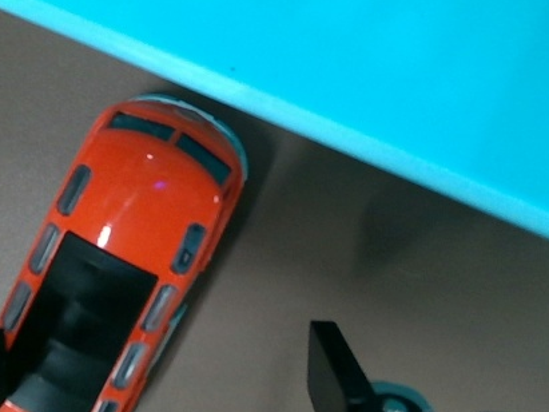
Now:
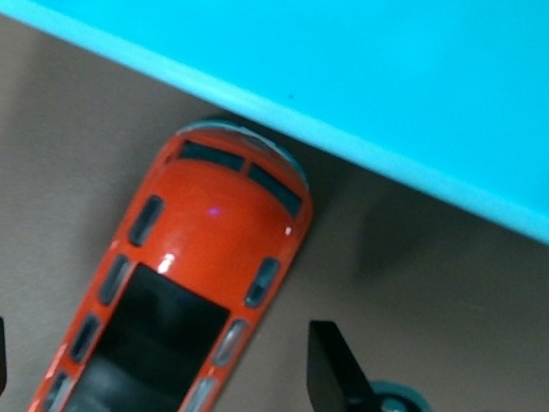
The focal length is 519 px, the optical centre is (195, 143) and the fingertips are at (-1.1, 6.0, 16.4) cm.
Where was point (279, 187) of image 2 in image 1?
[209, 157]
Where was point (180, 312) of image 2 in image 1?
[109, 279]
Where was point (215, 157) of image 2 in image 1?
[145, 127]
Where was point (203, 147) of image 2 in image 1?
[134, 118]
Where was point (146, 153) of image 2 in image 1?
[88, 128]
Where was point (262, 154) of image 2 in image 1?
[194, 125]
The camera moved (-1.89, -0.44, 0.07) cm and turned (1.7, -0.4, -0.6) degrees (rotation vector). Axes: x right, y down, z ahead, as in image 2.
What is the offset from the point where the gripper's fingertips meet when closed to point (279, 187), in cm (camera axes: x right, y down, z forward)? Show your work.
In image 1: (209, 157)
Lens distortion: small
With the camera's turn undone = (209, 157) rotated by (-1.7, 0.4, 0.6) degrees = (212, 173)
Disparity in x = 212 − 279 = -67 px
Pixels from centre = 212 − 195 = 17 px
Depth = (focal length × move right − pixels from centre × move ahead) / disparity = (519 × (-1.89) − 17 × 0.07) / (-67) = (-980.91 − 1.19) / (-67) = -982.1 / (-67) = 14.7 cm
Right of the camera = (x − centre x) × depth / focal length = (279 − 195) × 14.7 / 519 = 2.4 cm
Down from the camera = (y − centre y) × depth / focal length = (187 − 143) × 14.7 / 519 = 1.2 cm
Offset = (right, down, depth) − fingertips = (2.4, 1.2, 14.7) − (-1.1, 6.0, 16.4) = (3.5, -4.8, -1.7) cm
Would closing now pinch that exact spot? no
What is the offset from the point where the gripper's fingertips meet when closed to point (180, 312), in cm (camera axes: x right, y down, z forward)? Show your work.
In image 1: (109, 279)
Lens distortion: small
With the camera's turn undone = (109, 279) rotated by (-1.7, 0.4, 0.6) degrees = (111, 295)
Disparity in x = 111 − 180 = -69 px
Pixels from centre = 111 − 195 = -84 px
Depth = (focal length × move right − pixels from centre × move ahead) / disparity = (519 × (-1.89) − (-84) × 0.07) / (-69) = (-980.91 − (-5.88)) / (-69) = -975.03 / (-69) = 14.1 cm
Right of the camera = (x − centre x) × depth / focal length = (180 − 195) × 14.1 / 519 = -0.4 cm
Down from the camera = (y − centre y) × depth / focal length = (312 − 143) × 14.1 / 519 = 4.6 cm
Offset = (right, down, depth) − fingertips = (-0.4, 4.6, 14.1) − (-1.1, 6.0, 16.4) = (0.7, -1.4, -2.3) cm
Would closing now pinch that exact spot? maybe
